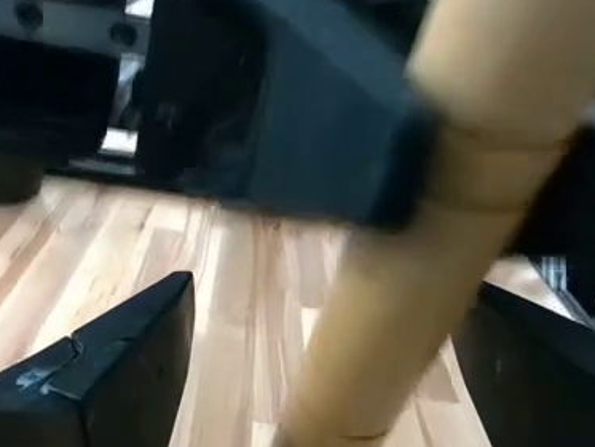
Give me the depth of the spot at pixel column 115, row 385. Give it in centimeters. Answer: 6.7 cm
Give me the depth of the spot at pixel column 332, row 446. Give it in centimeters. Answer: 7.8 cm
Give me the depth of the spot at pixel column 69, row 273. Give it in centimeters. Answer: 49.6 cm
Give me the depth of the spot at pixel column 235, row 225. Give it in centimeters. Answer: 64.1 cm
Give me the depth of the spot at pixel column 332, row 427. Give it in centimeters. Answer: 7.5 cm
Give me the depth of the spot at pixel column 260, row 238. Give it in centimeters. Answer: 62.4 cm
